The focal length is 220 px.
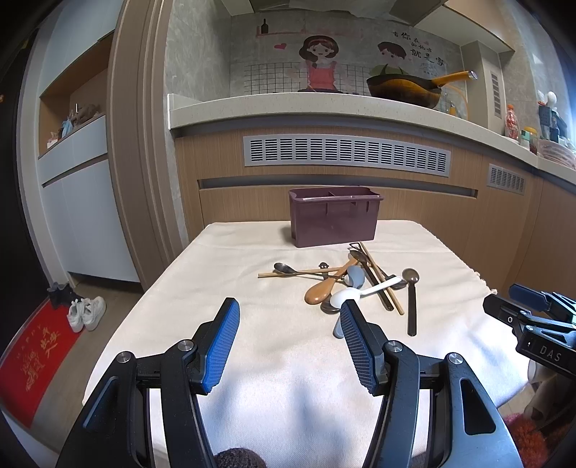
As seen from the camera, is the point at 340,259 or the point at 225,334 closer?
the point at 225,334

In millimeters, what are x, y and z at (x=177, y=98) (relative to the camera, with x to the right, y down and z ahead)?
(-301, -393, 450)

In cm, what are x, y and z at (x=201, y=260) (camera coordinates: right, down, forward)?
(-16.6, 3.2, 39.8)

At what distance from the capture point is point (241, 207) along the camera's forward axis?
58.7 centimetres

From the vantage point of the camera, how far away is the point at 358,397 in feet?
0.546

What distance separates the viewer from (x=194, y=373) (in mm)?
64

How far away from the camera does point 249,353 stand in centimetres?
21.9

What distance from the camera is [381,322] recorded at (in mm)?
255

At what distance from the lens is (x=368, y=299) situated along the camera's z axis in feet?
0.971

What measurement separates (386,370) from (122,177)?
61.8 cm

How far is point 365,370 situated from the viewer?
72mm

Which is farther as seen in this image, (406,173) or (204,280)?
(406,173)

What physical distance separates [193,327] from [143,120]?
1.482ft

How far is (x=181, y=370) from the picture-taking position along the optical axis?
0.061 meters

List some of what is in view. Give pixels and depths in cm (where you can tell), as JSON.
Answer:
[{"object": "white spoon", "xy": [345, 296]}, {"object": "long dark spoon", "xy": [411, 298], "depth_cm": 28.6}, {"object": "purple divided holder", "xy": [335, 221], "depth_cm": 43.1}, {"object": "red mat", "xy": [32, 356]}, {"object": "brown wooden spoon", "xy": [325, 286], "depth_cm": 31.7}, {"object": "table", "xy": [273, 360], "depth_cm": 21.3}]

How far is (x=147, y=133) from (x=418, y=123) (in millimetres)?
662

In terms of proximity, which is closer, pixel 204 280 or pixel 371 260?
pixel 204 280

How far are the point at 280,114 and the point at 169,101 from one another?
30.1 centimetres
